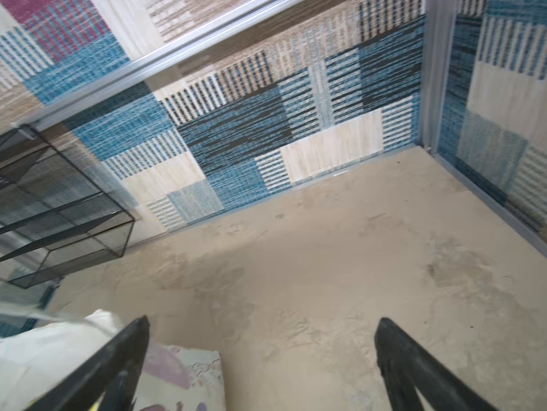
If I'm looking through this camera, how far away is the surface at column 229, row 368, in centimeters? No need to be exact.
approx. 39 centimeters
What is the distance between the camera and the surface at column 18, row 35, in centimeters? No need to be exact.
approx. 38 centimeters
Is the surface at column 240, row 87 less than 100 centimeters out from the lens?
yes
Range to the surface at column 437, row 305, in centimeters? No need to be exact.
approx. 36 centimeters
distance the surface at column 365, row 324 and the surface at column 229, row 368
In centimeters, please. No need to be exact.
approx. 23 centimeters
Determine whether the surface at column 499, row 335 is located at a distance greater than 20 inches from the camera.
no
